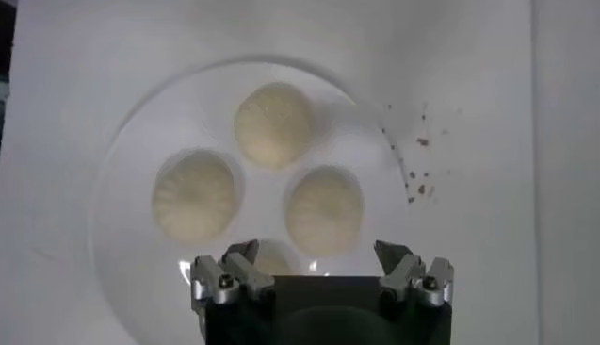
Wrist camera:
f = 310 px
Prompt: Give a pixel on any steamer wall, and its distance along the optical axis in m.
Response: not in frame

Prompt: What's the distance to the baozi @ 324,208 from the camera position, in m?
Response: 0.328

